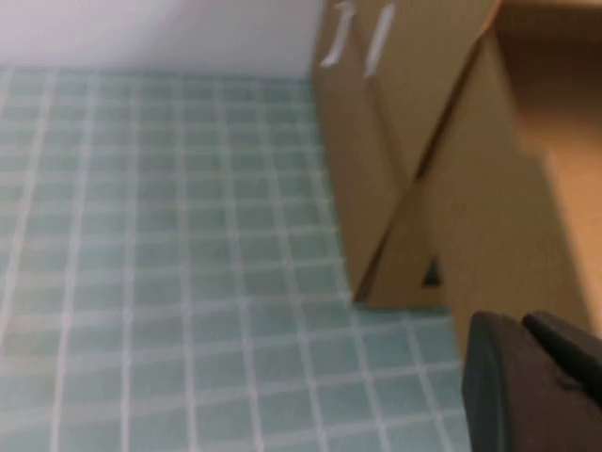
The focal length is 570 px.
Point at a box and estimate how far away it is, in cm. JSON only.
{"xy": [389, 256], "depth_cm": 43.5}
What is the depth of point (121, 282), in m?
0.49
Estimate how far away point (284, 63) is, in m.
0.68
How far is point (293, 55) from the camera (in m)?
0.67
